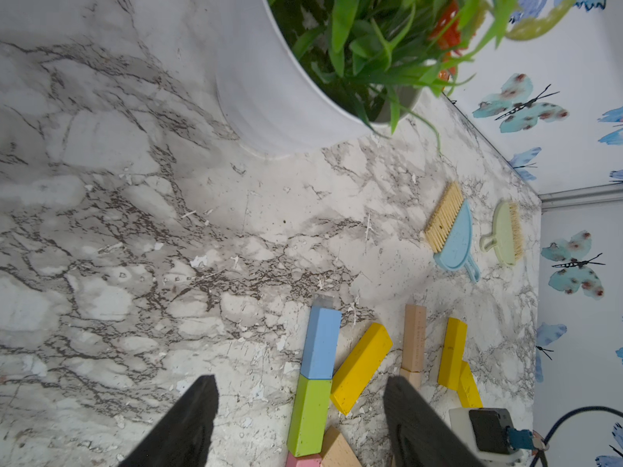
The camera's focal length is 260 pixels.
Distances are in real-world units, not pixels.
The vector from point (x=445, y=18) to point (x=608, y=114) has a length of 22.2 inches.
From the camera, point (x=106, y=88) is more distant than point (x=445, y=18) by 2.5 inches.
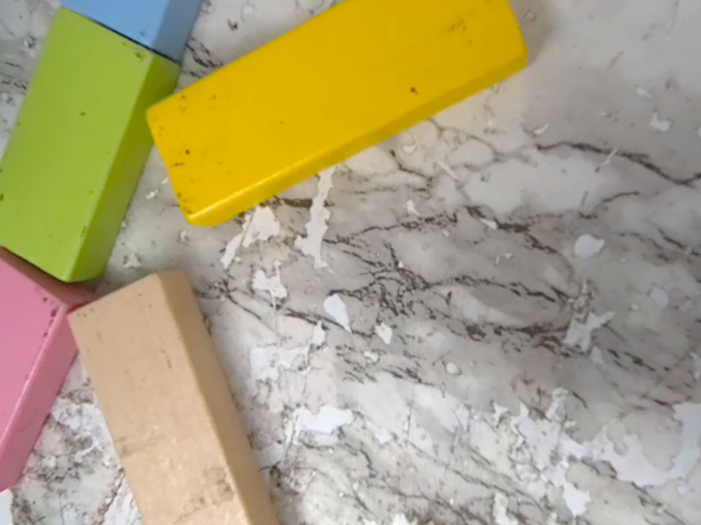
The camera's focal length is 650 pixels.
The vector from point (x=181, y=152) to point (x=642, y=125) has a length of 4.4 inches.
